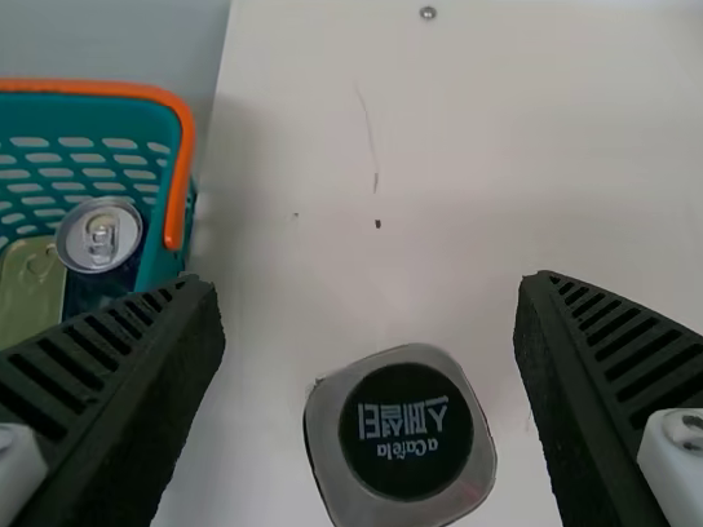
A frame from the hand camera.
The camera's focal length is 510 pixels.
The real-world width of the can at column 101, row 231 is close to 54 mm.
